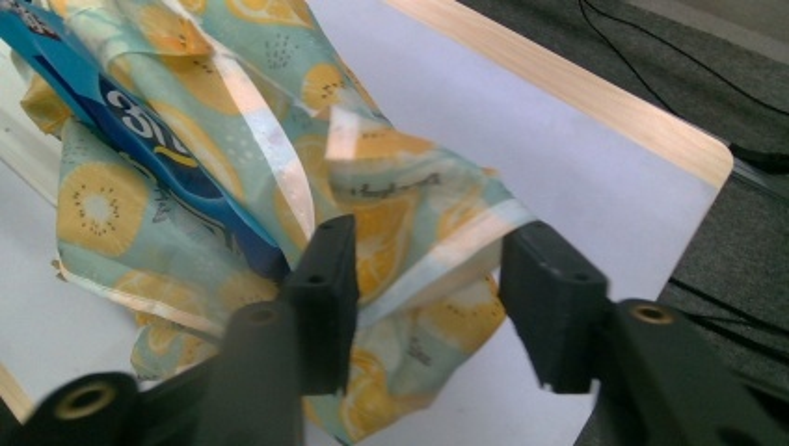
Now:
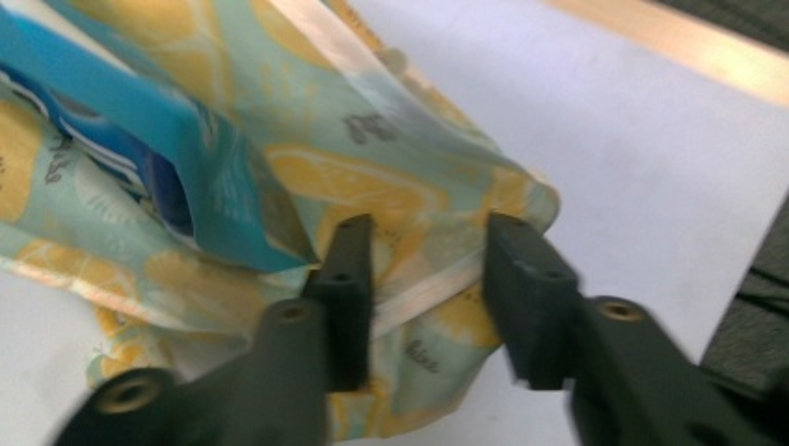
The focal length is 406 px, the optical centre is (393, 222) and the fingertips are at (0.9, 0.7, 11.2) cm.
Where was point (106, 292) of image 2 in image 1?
[182, 312]
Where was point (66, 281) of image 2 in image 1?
[150, 304]
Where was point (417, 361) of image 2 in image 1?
[413, 355]
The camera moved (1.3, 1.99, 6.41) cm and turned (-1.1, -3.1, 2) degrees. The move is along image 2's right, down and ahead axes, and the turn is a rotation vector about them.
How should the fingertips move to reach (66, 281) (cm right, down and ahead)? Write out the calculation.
Same point in image 1: (150, 304)
Lens distortion: small
With the camera's turn undone = (150, 304) rotated by (1.1, 3.1, -2) degrees = (183, 301)
Parallax in x = 183 − 66 = 117 px
Pixels from centre = 183 − 393 = -210 px
Depth = (focal length × move right − pixels from centre × move ahead) ÷ parallax = (406 × 1.3 − (-210) × 6.41) ÷ 117 = (527.8 − (-1346.1)) ÷ 117 = 1873.9 ÷ 117 = 16.0 cm
Right of the camera = (x − centre x) × depth ÷ focal length = (66 − 393) × 16.0 ÷ 406 = -12.9 cm
Down from the camera = (y − centre y) × depth ÷ focal length = (281 − 222) × 16.0 ÷ 406 = 2.3 cm
From the fingertips = (right, down, depth) − fingertips = (-12.9, 2.3, 16.0) − (0.9, 0.7, 11.2) = (-13.8, 1.6, 4.8) cm
Would closing now pinch that exact spot? no
